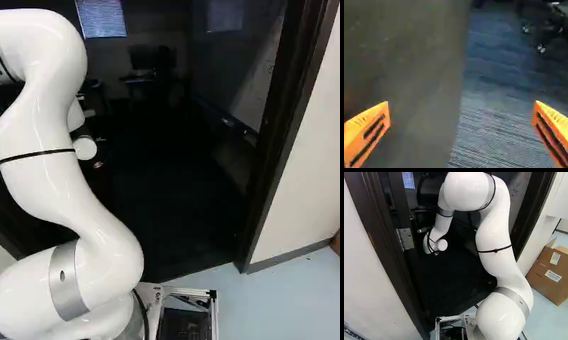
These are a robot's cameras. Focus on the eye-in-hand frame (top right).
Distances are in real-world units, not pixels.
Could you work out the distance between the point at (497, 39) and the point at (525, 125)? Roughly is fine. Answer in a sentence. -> The estimated distance from the point at (525, 125) to the point at (497, 39) is 1.0 metres.
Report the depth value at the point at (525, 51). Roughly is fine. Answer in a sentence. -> The distance between the camera and the point at (525, 51) comes out to 1.7 metres.
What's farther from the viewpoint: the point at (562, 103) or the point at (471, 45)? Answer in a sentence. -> As for the point at (562, 103) and the point at (471, 45), the farther away is the point at (471, 45).
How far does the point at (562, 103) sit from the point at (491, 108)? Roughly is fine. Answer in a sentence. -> The real-world distance between the point at (491, 108) and the point at (562, 103) is approximately 0.5 metres.
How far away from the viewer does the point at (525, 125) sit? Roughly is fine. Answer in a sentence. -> The distance from the camera to the point at (525, 125) is 1.2 metres.
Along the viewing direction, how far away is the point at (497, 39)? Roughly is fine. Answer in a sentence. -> The distance between the lens and the point at (497, 39) is 1.9 metres.
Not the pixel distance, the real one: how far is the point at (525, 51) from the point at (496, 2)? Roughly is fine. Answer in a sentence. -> Measured in 3D, the distance from the point at (525, 51) to the point at (496, 2) is 1.2 metres.
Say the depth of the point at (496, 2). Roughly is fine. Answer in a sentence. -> The range from the camera to the point at (496, 2) is 2.6 metres.
